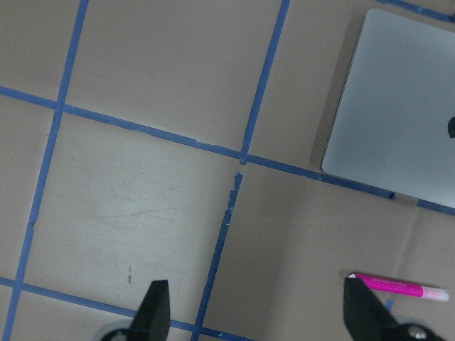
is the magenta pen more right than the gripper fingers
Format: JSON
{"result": true}
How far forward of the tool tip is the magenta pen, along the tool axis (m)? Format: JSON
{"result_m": 0.260}
